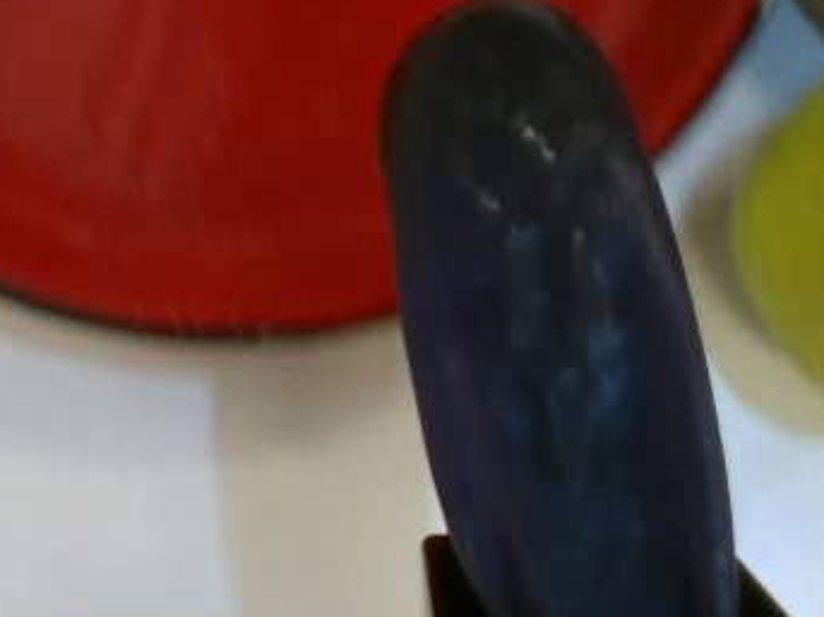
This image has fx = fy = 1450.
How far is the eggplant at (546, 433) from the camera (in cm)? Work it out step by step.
Real span ≈ 3.1 cm
Opposite edges: (431, 458), (713, 399)
Apparent span = √((713 − 431)² + (458 − 399)²) = 288 px
Depth = focal length × real span / apparent span = 1450 × 3.1 / 288 = 15.6 cm
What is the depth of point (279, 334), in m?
0.302
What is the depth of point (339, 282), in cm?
31.4
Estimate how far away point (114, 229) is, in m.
0.338
